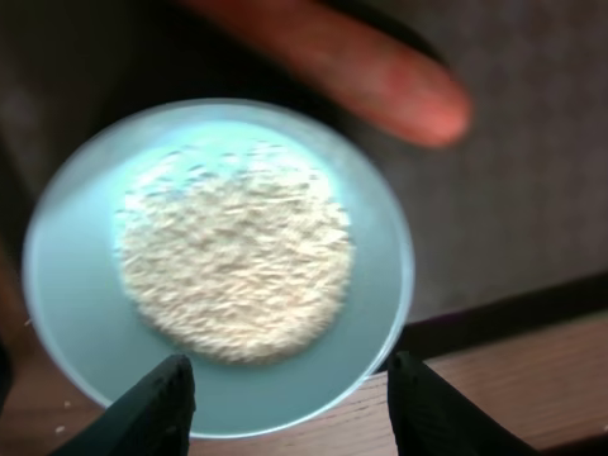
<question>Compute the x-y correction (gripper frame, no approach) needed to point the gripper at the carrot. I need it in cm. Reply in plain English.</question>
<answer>Centering the claw on the carrot means moving it 3.0 cm to the right and 5.7 cm up.</answer>
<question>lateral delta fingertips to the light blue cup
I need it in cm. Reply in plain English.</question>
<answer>The lateral move that lines the hand up with the light blue cup is 1.3 cm to the left.</answer>
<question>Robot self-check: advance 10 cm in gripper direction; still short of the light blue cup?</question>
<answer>No</answer>
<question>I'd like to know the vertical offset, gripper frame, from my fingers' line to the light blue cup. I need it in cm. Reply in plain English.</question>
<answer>In the wrist view, the vertical jog that puts the tool tip in line with the light blue cup is 5.6 cm down.</answer>
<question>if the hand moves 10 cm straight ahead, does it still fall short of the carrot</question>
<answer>No</answer>
